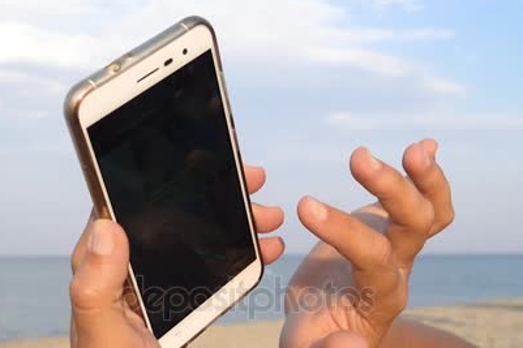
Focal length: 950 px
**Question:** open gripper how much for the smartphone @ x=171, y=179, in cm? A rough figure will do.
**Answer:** 8

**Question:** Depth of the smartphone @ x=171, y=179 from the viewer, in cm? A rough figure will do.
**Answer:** 48

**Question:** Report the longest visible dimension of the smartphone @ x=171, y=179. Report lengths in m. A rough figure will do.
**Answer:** 0.15

